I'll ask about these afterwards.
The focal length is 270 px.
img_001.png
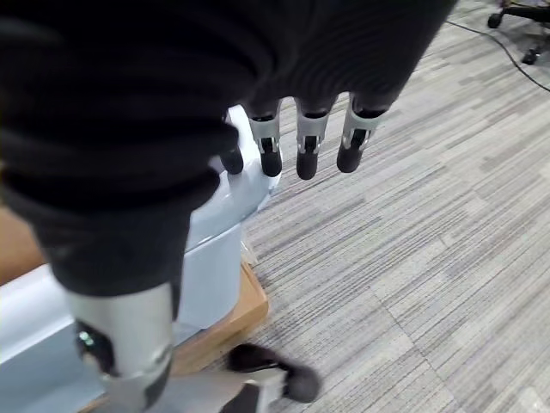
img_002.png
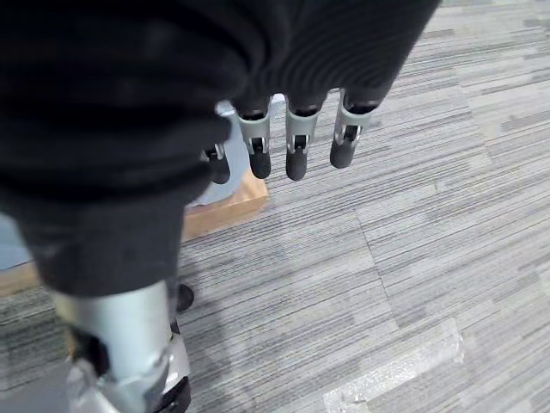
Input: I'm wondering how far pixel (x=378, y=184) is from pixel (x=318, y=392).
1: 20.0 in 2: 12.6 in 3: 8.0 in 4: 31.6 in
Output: 1: 20.0 in
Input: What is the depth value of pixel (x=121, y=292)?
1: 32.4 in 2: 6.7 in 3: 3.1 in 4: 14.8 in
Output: 3: 3.1 in
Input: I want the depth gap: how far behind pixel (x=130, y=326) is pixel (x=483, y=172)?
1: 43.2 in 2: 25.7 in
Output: 2: 25.7 in
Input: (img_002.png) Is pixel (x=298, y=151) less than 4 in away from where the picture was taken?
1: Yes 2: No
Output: 2: No
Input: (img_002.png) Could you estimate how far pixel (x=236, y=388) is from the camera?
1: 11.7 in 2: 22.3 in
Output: 2: 22.3 in
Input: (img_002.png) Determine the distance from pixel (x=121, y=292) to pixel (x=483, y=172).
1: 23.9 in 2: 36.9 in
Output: 2: 36.9 in
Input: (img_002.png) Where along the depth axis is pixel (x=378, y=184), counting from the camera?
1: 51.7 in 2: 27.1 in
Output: 2: 27.1 in
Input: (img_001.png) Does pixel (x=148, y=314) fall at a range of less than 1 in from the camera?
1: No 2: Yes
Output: 1: No
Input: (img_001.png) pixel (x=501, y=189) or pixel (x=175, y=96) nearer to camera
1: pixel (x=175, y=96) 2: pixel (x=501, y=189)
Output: 1: pixel (x=175, y=96)
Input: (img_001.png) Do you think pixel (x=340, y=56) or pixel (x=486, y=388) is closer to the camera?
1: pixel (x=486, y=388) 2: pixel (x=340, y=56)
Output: 2: pixel (x=340, y=56)
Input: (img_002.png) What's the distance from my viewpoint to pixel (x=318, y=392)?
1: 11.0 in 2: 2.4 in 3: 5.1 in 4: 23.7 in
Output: 4: 23.7 in
